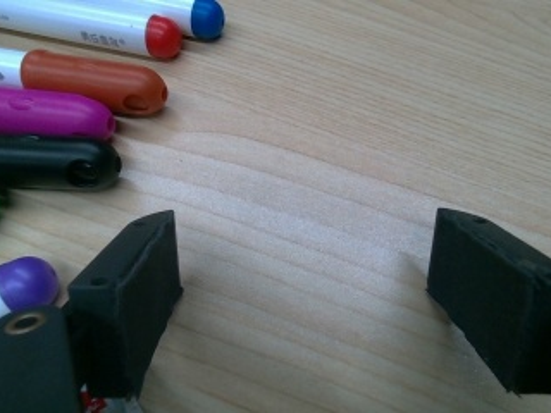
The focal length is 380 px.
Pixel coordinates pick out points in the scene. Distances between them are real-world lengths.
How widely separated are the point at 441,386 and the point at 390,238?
0.041m

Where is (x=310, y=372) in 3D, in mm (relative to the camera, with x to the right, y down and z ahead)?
(9, 42, 95)

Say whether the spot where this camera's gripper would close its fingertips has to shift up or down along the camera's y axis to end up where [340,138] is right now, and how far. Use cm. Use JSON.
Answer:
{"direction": "up", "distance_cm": 3.0}

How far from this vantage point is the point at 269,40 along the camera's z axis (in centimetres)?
15.3

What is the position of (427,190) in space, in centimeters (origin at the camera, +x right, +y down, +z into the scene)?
(4.9, -0.5, 12.1)

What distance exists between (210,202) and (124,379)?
0.065m

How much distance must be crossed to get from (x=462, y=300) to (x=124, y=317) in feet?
0.217

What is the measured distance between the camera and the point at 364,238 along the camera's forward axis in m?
0.113

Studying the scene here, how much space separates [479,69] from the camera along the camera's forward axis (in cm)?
14.6

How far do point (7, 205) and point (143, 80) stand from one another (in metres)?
0.059

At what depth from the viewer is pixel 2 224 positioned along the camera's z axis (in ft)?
0.373

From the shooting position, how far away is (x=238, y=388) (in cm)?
9.3

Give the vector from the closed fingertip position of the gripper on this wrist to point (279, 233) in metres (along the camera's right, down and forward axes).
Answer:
(-0.006, 0.001, 0.001)

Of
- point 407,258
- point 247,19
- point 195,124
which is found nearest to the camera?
point 407,258

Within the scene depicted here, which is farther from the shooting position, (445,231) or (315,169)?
(315,169)

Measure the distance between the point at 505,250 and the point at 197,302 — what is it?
0.075 m

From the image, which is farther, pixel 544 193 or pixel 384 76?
pixel 384 76

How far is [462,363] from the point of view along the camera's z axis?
0.316ft

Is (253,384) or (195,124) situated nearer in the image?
(253,384)

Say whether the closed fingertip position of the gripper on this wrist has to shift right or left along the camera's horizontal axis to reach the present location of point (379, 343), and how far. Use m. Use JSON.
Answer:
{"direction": "right", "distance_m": 0.020}

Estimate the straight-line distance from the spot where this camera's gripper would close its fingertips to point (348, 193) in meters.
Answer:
0.020

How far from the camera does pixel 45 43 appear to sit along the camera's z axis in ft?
0.496

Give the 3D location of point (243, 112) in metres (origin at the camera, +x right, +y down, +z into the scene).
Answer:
(-0.012, -0.034, 0.135)

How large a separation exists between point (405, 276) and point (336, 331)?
2.6 centimetres

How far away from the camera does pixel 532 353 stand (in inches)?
2.47

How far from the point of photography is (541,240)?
0.370 ft

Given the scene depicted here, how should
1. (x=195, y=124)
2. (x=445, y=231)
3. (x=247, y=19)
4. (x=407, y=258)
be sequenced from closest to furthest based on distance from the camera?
(x=445, y=231), (x=407, y=258), (x=195, y=124), (x=247, y=19)
